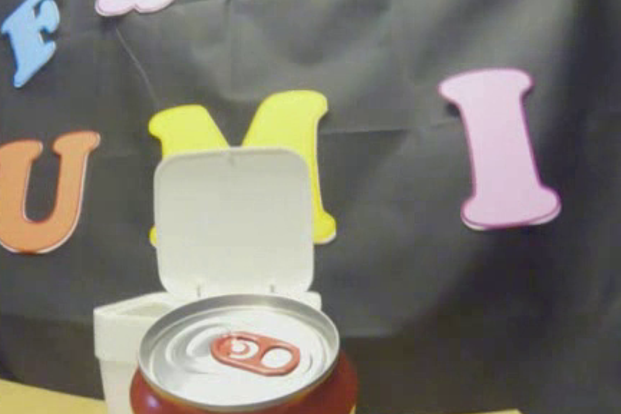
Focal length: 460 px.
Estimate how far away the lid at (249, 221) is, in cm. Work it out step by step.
Physical span ~ 19.0 cm
Endpoints: (155, 224), (312, 219)
Apparent span = sqrt((312 - 155)**2 + (224 - 219)**2) = 157 px
Distance = focal length * physical span / apparent span = 460 * 19.0 / 157 = 55.7 cm
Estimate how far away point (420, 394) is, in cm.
69.4
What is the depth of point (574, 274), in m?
0.607
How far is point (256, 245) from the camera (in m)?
0.538
